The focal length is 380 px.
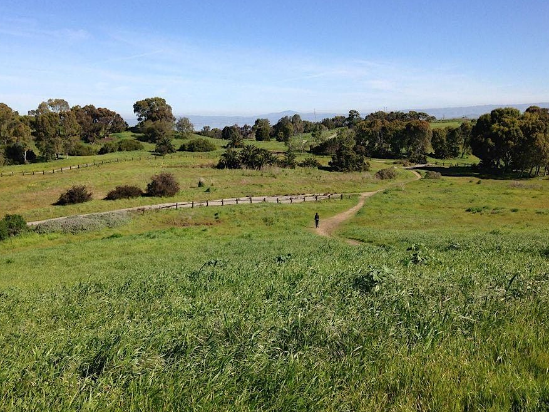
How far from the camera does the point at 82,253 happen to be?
926 inches

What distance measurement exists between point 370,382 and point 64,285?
10457 millimetres

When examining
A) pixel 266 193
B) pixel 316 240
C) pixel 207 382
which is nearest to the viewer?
pixel 207 382

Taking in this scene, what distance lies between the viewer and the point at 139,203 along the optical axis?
44.5 metres

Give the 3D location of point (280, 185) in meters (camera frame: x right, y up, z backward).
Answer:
(0.92, 3.02, -57.24)

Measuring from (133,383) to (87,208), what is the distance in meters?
41.2

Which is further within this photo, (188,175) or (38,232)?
(188,175)

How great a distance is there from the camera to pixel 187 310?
6.71 meters

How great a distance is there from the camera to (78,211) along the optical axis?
40.1 m

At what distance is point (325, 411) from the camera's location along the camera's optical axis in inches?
152

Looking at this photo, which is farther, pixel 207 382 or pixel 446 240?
pixel 446 240

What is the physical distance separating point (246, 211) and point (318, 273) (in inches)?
1249

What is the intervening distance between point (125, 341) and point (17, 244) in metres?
28.9

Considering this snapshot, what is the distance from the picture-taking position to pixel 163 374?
4422 millimetres

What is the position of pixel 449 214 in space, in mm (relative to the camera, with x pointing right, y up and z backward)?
(17659, -860, -38817)

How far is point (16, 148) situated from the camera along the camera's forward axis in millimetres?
79537

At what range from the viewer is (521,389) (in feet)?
13.5

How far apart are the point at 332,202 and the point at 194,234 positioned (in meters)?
21.2

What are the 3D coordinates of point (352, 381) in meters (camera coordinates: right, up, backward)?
(0.89, -2.00, -4.38)

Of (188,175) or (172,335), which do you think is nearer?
(172,335)

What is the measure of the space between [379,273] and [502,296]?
2.25 meters

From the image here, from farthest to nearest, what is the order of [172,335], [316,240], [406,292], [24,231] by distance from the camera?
[24,231]
[316,240]
[406,292]
[172,335]

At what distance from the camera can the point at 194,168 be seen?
6868 cm
